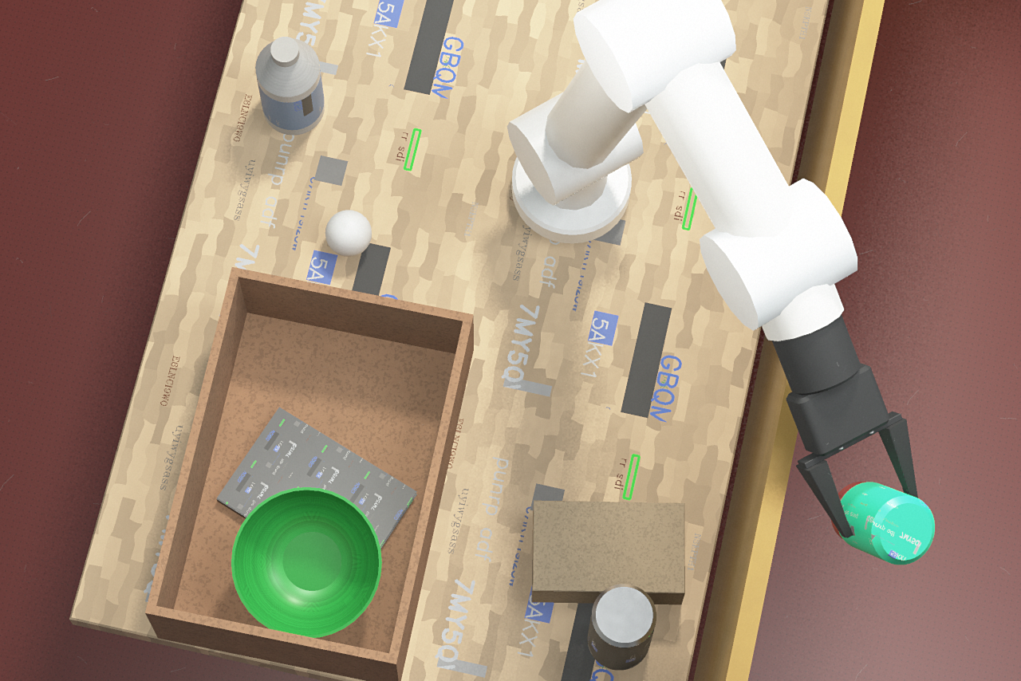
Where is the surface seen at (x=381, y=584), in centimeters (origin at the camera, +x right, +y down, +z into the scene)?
(-13.6, 25.9, 297.2)

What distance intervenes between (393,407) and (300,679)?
0.673m

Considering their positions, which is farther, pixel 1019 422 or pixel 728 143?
pixel 1019 422

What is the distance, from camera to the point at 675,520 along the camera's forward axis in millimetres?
2944

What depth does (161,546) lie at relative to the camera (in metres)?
2.986

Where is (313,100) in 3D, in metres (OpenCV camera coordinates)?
(-0.215, -0.263, 3.073)

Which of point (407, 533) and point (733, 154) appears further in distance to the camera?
point (407, 533)

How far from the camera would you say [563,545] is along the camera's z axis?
293.5cm

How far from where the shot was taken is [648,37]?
2457mm

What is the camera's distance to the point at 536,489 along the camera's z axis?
301.0cm

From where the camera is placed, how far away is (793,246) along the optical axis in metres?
2.542

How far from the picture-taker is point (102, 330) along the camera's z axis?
3.730 meters

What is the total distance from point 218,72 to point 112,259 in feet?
0.995

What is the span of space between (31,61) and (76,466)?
1.913 feet

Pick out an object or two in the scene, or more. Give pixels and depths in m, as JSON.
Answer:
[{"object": "jar", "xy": [886, 522], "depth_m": 2.605}, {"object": "box", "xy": [607, 549], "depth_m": 2.934}]

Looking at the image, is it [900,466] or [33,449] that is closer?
[900,466]

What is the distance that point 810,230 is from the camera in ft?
8.355

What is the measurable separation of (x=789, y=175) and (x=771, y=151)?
0.035 meters
